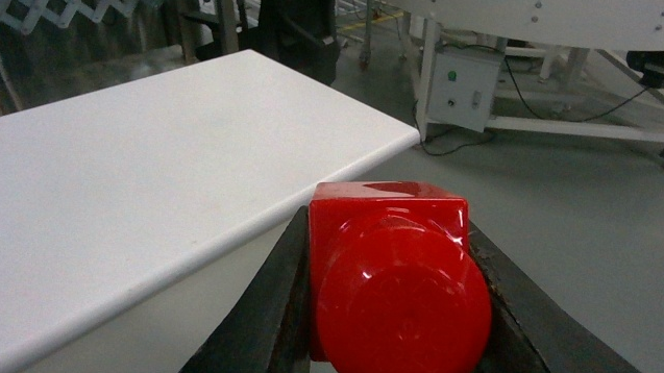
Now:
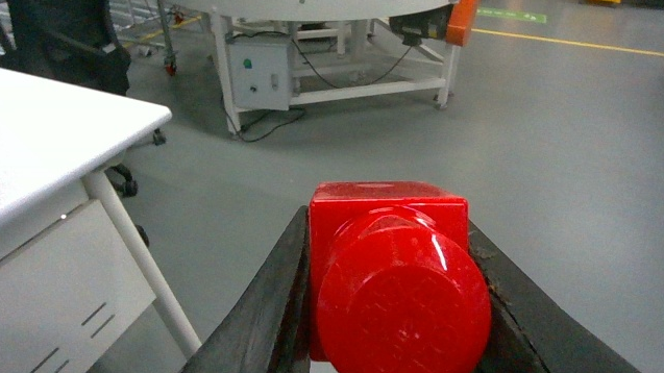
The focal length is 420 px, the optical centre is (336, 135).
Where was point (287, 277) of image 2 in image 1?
on the gripper
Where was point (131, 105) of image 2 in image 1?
[381, 119]
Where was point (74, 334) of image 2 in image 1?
hidden
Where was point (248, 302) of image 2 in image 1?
on the gripper
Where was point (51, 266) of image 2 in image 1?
hidden
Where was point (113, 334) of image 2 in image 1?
hidden
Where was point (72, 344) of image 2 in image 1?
hidden
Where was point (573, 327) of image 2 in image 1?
on the gripper
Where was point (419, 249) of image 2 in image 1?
on the gripper
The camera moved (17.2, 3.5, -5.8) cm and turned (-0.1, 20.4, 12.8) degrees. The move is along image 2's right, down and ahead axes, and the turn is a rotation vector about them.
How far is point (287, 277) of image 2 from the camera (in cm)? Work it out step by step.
Match in image 1: it moves with the camera, so can't triangulate
Estimated depth ≈ 7.3 cm
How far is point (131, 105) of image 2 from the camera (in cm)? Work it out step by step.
Match in image 1: (381, 119)
Lens distortion: small
Without the rotation = (381, 119) rotated by (0.1, -20.4, -12.8) degrees = (225, 125)
Parallax in x = 225 − 131 = 94 px
Pixels from centre = 225 − 336 = -111 px
Depth = (focal length × move right − pixels from centre × move ahead) ÷ parallax = (420 × 17.2 − (-111) × (-5.8)) ÷ 94 = (7224 − 643.8) ÷ 94 = 6580.2 ÷ 94 = 70.0 cm
